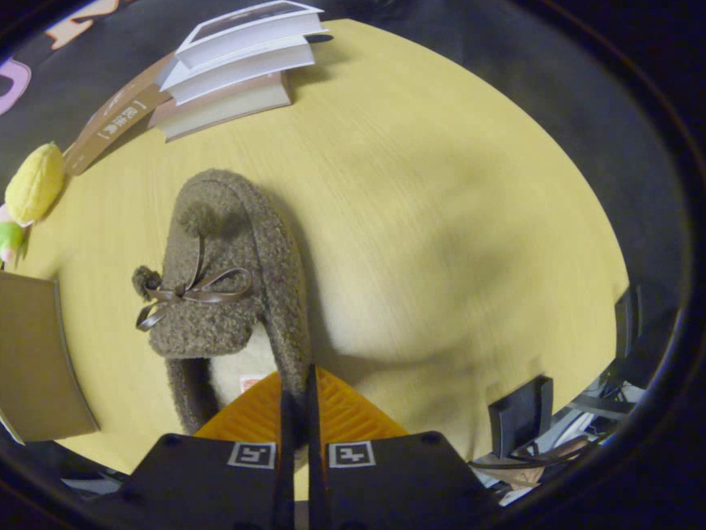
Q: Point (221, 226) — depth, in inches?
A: 5.5 in.
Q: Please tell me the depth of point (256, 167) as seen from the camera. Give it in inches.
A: 8.8 in.
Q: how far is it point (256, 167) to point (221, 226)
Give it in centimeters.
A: 11.6 cm.
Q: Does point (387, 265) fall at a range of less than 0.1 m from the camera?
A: No.
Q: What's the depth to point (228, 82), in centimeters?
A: 20.3 cm.
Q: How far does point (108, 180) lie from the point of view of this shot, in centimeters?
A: 23.7 cm.
